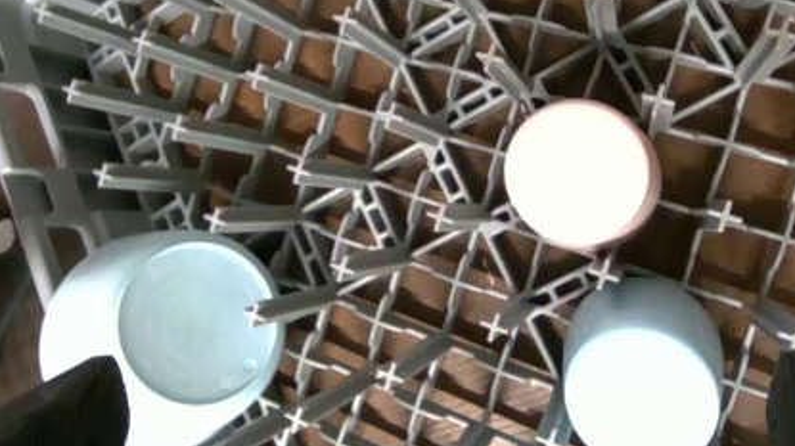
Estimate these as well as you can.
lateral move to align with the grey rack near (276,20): Left: 10.4 cm.
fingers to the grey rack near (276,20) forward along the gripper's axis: 29.3 cm.
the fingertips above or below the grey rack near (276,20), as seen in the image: Below.
